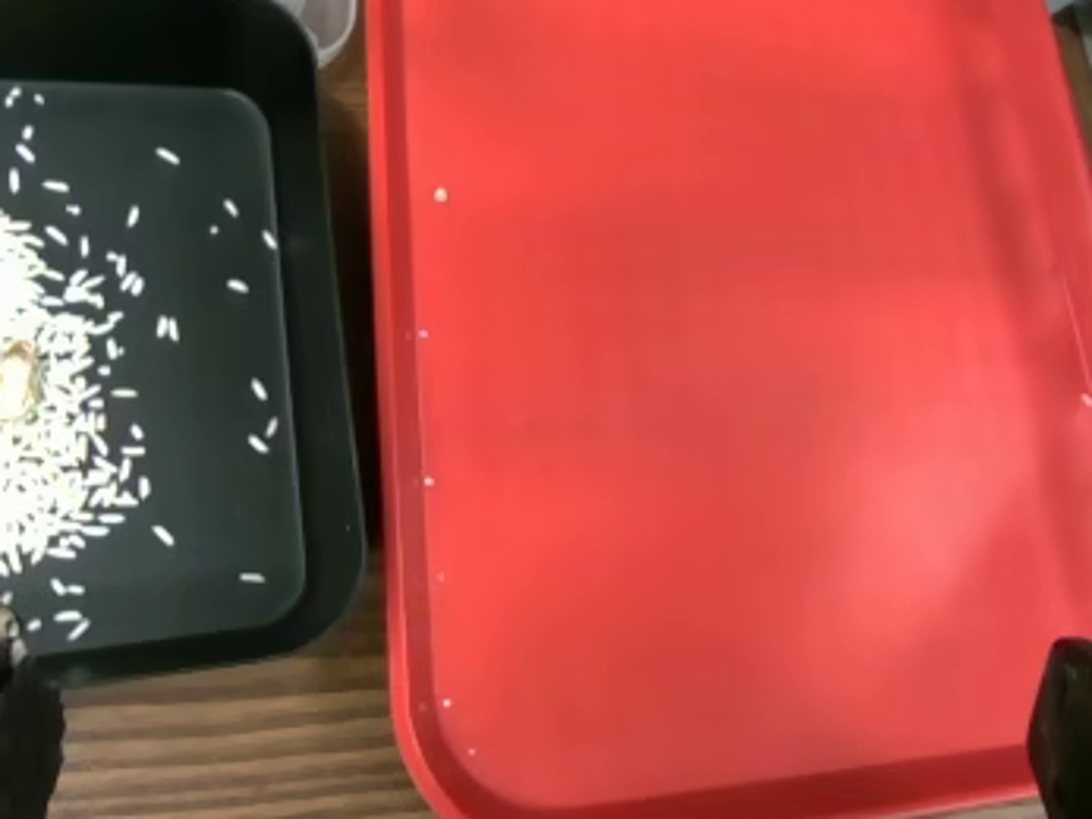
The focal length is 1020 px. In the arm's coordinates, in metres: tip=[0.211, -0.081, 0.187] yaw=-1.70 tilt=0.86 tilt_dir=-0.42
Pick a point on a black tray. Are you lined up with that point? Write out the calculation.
Black tray: pixel (177, 58)
Going straight down, the gripper lands at: (303, 705)
Offset right in the picture ≈ -0.055 m
Offset up in the picture ≈ 0.182 m
Picture right, in the arm's axes = (cos(yaw), sin(yaw)) = (cos(-1.70), sin(-1.70)) = (-0.129, -0.992)
Picture up, in the arm's axes = (-sin(yaw), cos(yaw)) = (0.992, -0.129)
Move = offset right * picture right + offset up * picture up = -0.055 * (-0.129, -0.992) + 0.182 * (0.992, -0.129) = (0.188, 0.031) m
New position = tip + move = (0.211, -0.081) + (0.188, 0.031) = (0.399, -0.050) m
Length of the move = sqrt(0.188^2 + 0.031^2) = 0.191 m
Lined up (within 0.02 m)? 0.191 >= 0.02, so no
